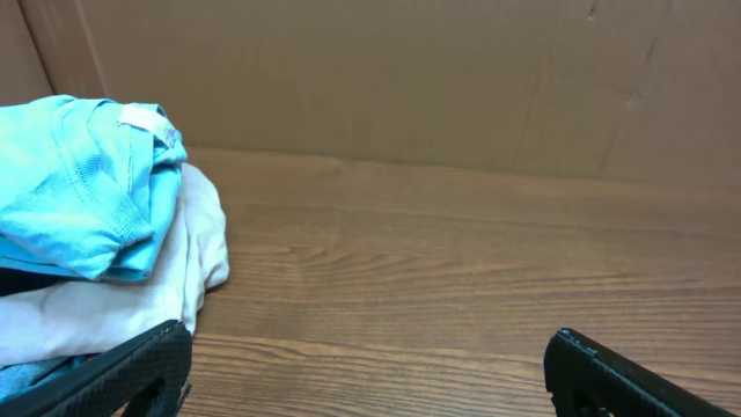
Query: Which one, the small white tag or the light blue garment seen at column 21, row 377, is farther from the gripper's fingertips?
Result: The small white tag
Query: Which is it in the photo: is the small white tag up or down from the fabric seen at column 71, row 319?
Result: Up
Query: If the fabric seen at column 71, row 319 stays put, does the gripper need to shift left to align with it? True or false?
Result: True
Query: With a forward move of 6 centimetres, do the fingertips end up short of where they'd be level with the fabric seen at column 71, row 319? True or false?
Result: True
